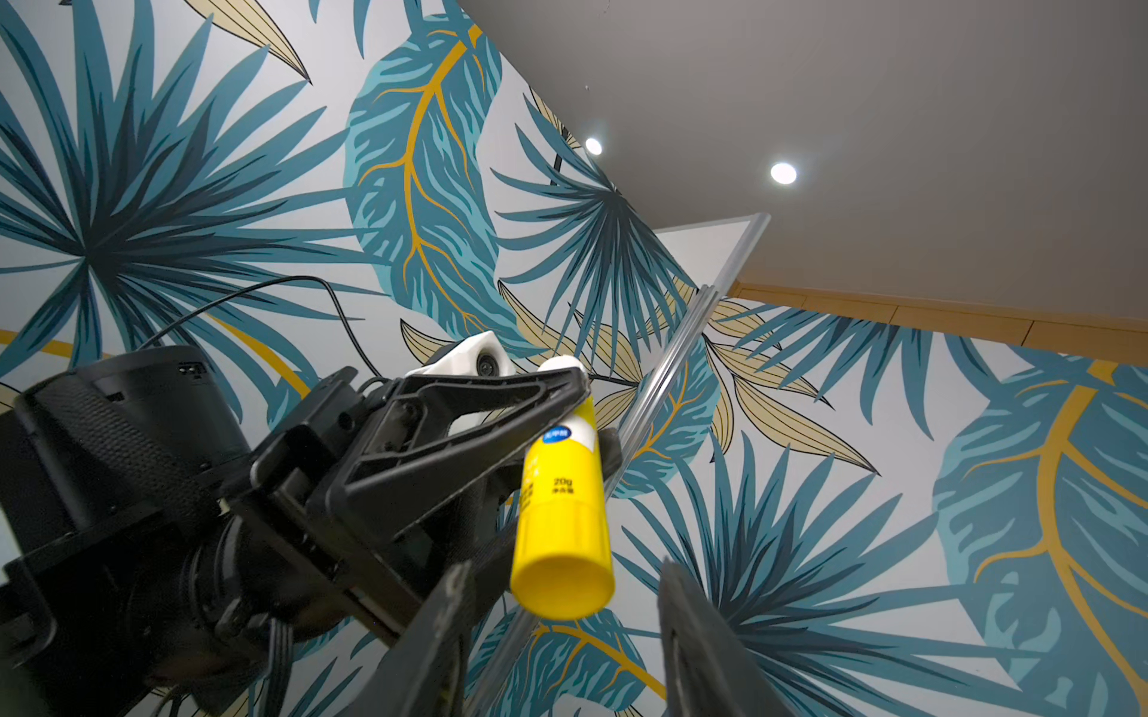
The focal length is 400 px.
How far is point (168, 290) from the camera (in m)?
0.451
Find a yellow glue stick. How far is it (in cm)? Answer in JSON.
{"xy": [564, 561], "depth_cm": 9.3}
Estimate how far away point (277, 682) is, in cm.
13.3
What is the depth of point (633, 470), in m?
0.782
